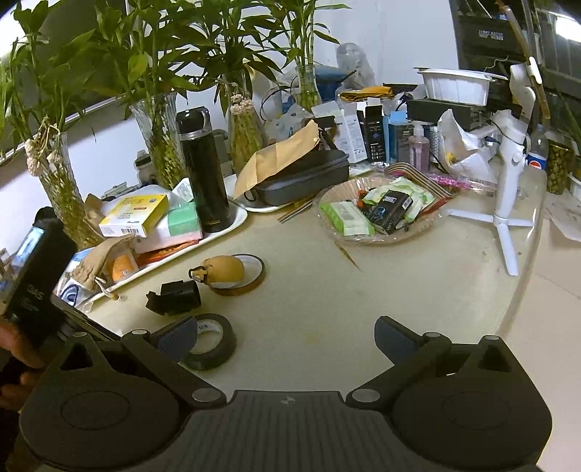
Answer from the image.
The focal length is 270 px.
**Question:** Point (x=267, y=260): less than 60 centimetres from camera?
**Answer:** Yep.

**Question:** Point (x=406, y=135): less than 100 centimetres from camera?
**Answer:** Yep.

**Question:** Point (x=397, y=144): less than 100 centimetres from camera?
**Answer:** Yep.

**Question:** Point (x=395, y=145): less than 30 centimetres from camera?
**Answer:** Nope.

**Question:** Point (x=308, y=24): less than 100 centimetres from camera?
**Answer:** Yep.

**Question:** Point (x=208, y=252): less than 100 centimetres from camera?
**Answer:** Yep.

